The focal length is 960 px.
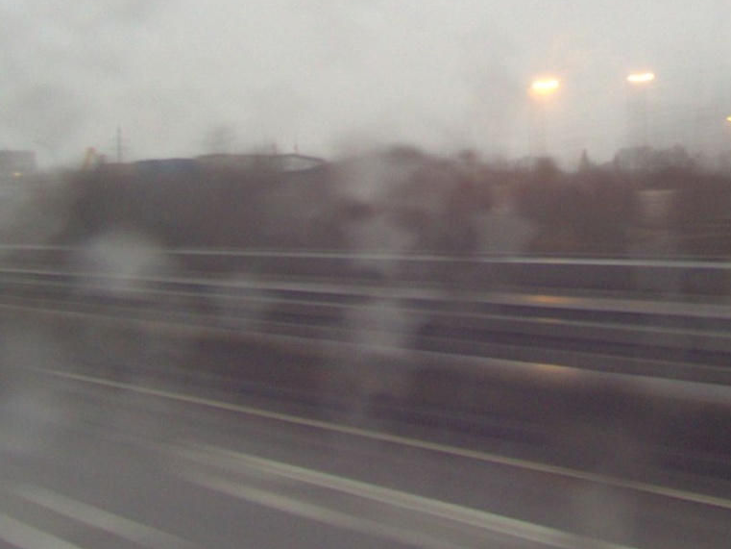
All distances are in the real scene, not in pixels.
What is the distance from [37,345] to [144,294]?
209 centimetres

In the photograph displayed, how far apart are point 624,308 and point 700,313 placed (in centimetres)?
55

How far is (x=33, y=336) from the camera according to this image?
40.2 ft

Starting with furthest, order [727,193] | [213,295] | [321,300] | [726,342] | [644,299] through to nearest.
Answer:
[727,193] → [213,295] → [321,300] → [644,299] → [726,342]

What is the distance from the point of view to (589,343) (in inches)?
259

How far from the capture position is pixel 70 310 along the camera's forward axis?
37.9ft

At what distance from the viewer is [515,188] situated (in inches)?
1126

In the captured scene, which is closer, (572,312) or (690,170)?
(572,312)

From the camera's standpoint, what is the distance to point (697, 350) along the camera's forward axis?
6.07 metres

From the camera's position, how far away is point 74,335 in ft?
39.9

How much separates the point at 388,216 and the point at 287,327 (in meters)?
19.7

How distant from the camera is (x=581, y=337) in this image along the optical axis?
6676 mm

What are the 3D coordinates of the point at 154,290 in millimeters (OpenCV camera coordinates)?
(-2535, 171, 11878)

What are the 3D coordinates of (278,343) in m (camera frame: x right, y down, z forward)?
(-0.87, 0.68, 10.01)

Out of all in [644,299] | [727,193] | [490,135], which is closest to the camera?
[644,299]

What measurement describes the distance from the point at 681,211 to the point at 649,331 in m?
15.6

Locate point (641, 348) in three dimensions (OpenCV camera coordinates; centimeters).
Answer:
(185, 48, 632)

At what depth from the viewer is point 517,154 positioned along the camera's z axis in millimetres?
29225

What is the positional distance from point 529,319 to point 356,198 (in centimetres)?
2613

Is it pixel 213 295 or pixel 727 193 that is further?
pixel 727 193

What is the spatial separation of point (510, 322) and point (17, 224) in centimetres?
4216

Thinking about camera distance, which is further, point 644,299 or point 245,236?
point 245,236

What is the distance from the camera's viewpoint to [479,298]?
8.04m
